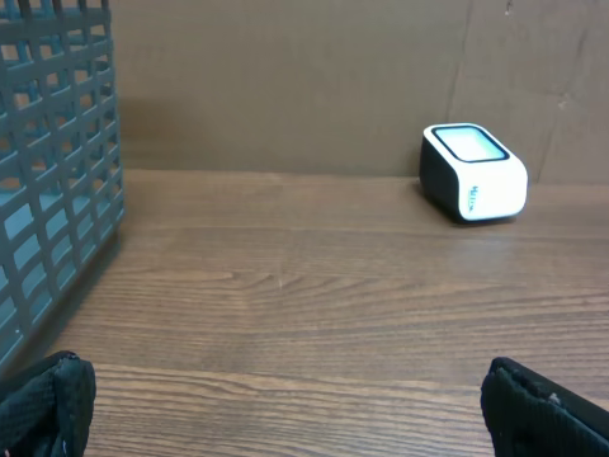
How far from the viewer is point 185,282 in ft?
1.267

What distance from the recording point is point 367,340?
0.331 meters

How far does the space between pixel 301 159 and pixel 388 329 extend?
0.343m

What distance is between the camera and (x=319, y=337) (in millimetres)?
332

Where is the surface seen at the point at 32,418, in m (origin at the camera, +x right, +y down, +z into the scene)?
(-0.051, 0.036, 0.074)

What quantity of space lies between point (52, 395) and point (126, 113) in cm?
59.8

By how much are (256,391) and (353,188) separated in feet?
1.152

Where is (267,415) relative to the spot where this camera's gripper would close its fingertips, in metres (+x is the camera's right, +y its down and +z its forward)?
(-0.019, 0.089, 0.174)

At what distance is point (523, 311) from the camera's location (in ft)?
1.202

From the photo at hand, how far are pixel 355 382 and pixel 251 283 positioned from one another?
14.0 centimetres

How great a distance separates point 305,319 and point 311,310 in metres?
0.013

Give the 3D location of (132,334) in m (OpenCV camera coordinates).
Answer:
(-0.140, 0.086, 0.327)

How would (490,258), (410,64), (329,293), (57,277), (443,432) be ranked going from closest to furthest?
(443,432)
(57,277)
(329,293)
(490,258)
(410,64)

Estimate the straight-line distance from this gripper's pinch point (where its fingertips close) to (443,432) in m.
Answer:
0.216

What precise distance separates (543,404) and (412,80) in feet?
1.776

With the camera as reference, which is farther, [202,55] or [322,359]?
[202,55]

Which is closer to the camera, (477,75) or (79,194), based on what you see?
(79,194)

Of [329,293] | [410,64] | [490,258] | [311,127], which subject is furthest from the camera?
[311,127]

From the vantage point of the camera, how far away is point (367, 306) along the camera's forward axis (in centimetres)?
36.6

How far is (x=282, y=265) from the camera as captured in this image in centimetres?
41.6

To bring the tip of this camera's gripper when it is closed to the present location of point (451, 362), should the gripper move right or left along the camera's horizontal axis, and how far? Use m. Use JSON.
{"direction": "right", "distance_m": 0.116}

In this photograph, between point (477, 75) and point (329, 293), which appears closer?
point (329, 293)

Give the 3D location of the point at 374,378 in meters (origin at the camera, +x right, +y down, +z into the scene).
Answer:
(0.051, 0.108, 0.299)

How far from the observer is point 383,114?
58.1cm

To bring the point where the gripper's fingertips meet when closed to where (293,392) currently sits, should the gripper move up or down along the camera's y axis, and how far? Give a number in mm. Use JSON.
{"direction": "down", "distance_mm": 80}

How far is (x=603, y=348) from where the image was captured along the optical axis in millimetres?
332

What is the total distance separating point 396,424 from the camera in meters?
0.268
